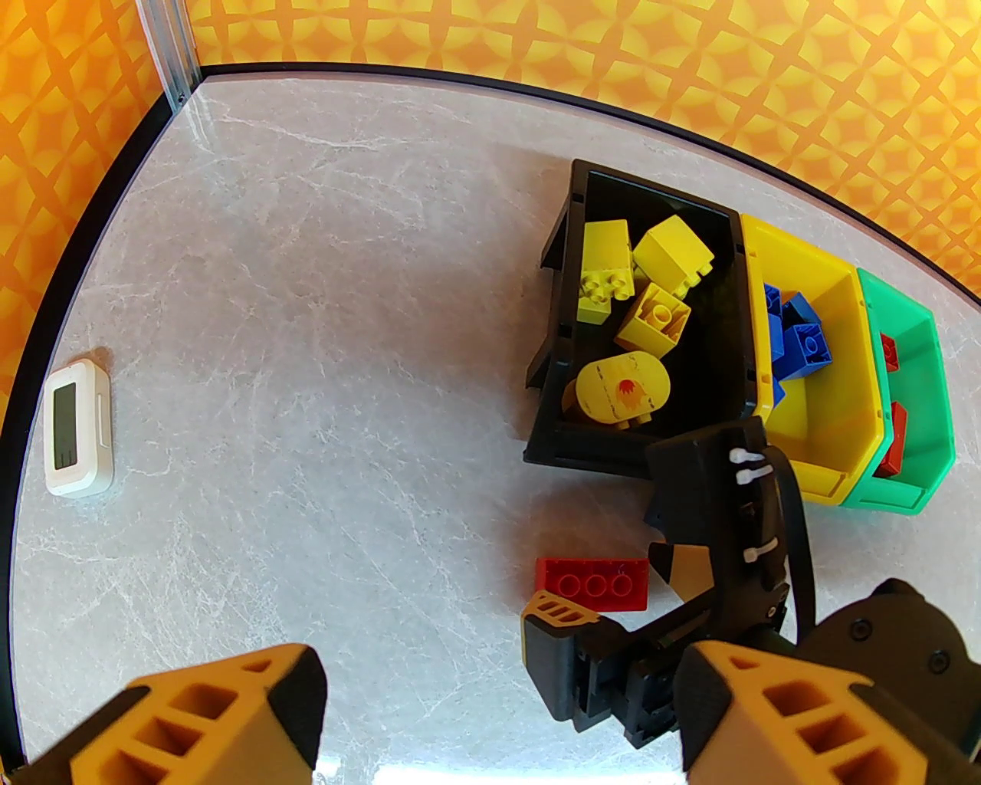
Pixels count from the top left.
Suppose the yellow lego at (672, 257) gets flicked horizontally so it leaves the picture as soon as possible. Does it go right or left?
A: left B: right
=> B
If the two vertical halves of the frame changed places, would the blue brick at (805, 347) be found to the left of the centre line?
A: yes B: no
=> A
